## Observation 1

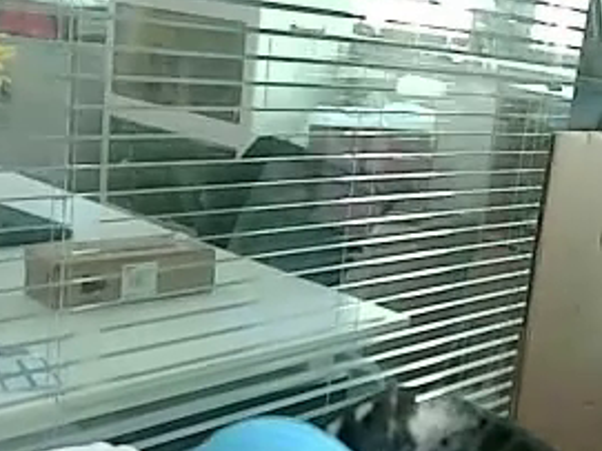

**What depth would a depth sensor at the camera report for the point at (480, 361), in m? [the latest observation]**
Roughly 1.269 m

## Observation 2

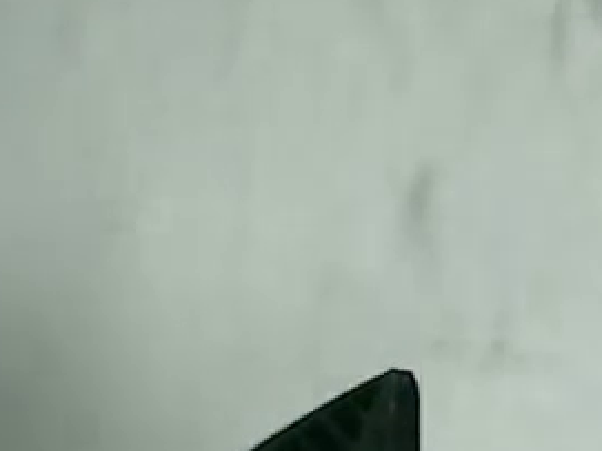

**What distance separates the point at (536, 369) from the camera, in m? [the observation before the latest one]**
Roughly 1.376 m

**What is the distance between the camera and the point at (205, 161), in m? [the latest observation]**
Roughly 0.235 m

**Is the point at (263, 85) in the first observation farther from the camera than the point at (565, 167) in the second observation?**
Yes

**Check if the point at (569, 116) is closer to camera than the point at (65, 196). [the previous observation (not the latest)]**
No

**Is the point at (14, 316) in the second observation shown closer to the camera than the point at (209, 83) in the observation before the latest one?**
Yes

